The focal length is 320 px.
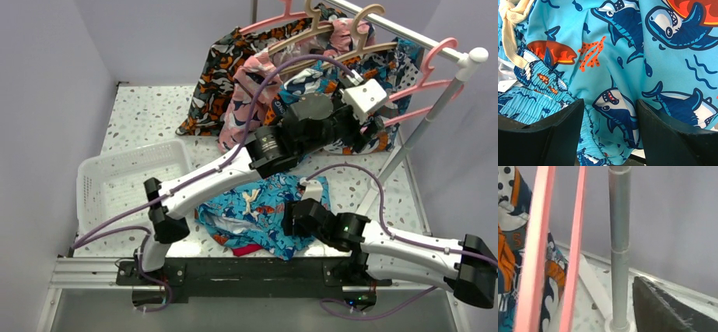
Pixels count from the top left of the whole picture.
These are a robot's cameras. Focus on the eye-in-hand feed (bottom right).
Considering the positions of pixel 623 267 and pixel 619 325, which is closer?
pixel 623 267

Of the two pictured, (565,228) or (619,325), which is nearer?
(619,325)

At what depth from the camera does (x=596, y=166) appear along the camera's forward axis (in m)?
0.561

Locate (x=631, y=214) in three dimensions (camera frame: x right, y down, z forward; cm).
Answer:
(4.4, -6.6, 61.7)

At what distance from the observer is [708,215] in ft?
1.798

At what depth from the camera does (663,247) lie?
64.5cm

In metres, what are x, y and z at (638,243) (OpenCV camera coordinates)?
(0.062, -0.011, 0.669)

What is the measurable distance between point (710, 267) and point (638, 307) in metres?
0.529

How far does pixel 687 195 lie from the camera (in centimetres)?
53.4

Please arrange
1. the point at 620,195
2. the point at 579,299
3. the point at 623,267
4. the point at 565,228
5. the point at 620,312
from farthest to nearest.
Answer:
the point at 565,228, the point at 579,299, the point at 620,312, the point at 623,267, the point at 620,195

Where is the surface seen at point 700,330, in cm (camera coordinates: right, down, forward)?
(2.4, 2.1, 8.7)

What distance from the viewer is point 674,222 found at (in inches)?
23.20

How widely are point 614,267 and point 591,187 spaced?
23.3 centimetres

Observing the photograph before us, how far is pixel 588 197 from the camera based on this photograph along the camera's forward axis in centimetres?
62.6

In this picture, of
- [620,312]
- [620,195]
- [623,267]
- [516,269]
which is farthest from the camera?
[620,312]

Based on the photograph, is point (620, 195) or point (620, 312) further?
point (620, 312)

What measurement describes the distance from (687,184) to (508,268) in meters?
0.318

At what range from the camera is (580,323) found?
2.010ft

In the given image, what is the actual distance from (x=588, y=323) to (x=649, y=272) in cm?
19.4

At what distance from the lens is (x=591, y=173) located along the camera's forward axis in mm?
577

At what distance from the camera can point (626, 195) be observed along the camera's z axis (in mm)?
322

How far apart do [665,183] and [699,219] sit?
9.0 cm
